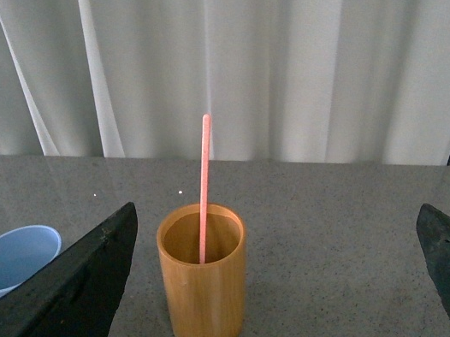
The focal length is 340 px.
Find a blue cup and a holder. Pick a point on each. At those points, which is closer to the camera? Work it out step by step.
Blue cup: pixel (12, 262), depth ≈ 35.2 cm
Holder: pixel (200, 275), depth ≈ 28.5 cm
Depths: 28.5 < 35.2
Answer: holder
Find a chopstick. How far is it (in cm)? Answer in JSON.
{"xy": [204, 183], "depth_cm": 33.5}
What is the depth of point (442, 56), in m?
0.53
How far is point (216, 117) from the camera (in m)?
0.60
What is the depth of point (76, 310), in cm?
7.3
